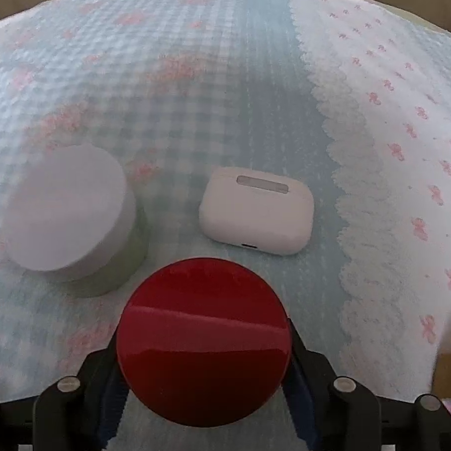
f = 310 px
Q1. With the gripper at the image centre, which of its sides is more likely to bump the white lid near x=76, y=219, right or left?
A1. Left

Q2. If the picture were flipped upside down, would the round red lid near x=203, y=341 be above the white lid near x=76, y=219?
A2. Yes

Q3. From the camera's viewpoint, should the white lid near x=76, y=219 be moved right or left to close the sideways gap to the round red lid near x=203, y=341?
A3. Right

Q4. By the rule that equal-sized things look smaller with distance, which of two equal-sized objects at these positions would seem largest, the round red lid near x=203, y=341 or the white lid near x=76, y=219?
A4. The round red lid

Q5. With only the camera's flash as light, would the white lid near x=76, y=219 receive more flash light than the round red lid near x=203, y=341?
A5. No

